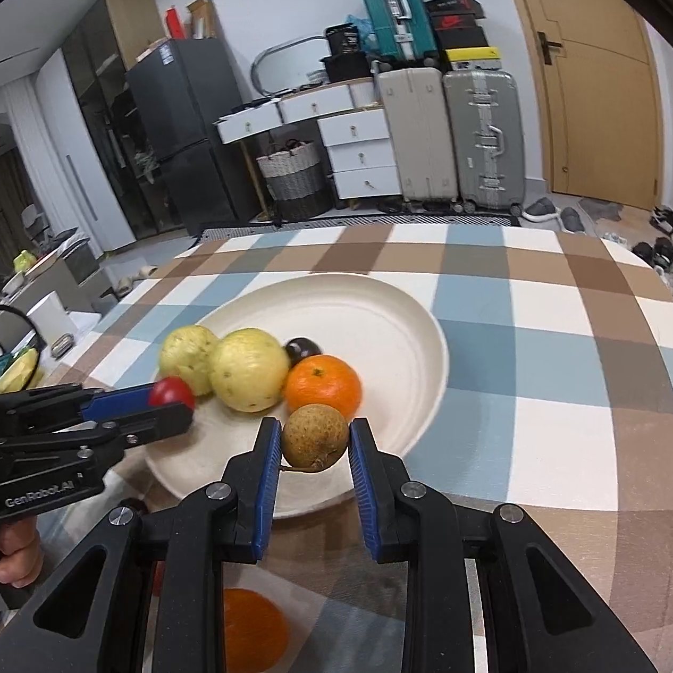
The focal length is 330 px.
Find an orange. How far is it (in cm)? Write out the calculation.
Pixel: (323, 379)
Endpoints: (286, 379), (361, 392)
Size in pixels = sqrt((361 - 286)^2 + (392 - 379)^2) = 76 px
Physical size ≈ 4.2 cm
Distance from the camera = focal length * physical size / size in pixels = 330 * 4.2 / 76 = 18.2 cm
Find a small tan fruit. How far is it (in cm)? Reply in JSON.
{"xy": [314, 441], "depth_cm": 11.5}
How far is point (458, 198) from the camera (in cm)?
161.5
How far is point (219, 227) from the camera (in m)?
2.23
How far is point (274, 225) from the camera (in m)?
2.07
